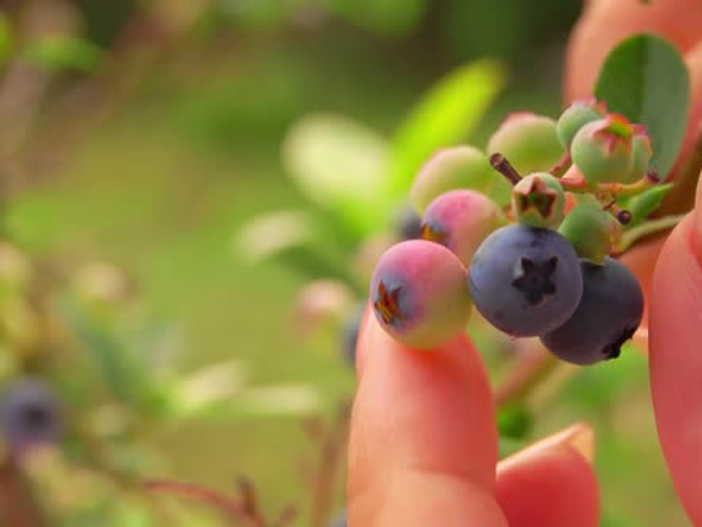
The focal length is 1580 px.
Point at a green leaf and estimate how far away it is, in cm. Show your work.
Location: (648, 92)
Opposite edges: (628, 38), (672, 167)
Size in pixels = √((672 − 628)² + (167 − 38)²) = 136 px
Real size ≈ 1.4 cm
Depth = focal length × real size ÷ size in pixels = 1580 × 1.4 ÷ 136 = 16.3 cm
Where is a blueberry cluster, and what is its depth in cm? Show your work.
Location: (524, 237)
Opposite edges: (385, 326), (651, 151)
Size in pixels = √((651 − 385)² + (326 − 151)²) = 318 px
Real size ≈ 3.0 cm
Depth = focal length × real size ÷ size in pixels = 1580 × 3.0 ÷ 318 = 14.9 cm
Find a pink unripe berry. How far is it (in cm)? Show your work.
Location: (420, 294)
Opposite edges: (402, 242), (439, 345)
Size in pixels = √((439 − 402)² + (345 − 242)²) = 109 px
Real size ≈ 1.1 cm
Depth = focal length × real size ÷ size in pixels = 1580 × 1.1 ÷ 109 = 15.9 cm
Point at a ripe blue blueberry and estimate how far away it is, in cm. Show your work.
Location: (526, 280)
Opposite edges: (469, 267), (582, 294)
Size in pixels = √((582 − 469)² + (294 − 267)²) = 116 px
Real size ≈ 1.1 cm
Depth = focal length × real size ÷ size in pixels = 1580 × 1.1 ÷ 116 = 15.0 cm
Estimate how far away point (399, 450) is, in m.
0.155
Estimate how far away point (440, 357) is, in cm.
16.2
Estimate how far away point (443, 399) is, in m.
0.158
